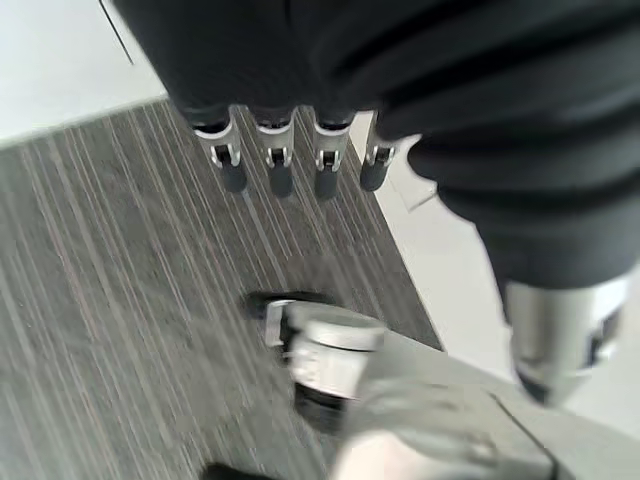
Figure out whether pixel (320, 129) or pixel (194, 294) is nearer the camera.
pixel (320, 129)

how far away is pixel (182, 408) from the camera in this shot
around 57.7 centimeters

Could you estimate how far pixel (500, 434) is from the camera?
around 12.5 centimeters

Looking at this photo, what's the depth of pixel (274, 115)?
around 12.5 centimeters

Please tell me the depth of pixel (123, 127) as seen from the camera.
around 64.9 centimeters

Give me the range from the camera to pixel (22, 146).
around 61.3 centimeters

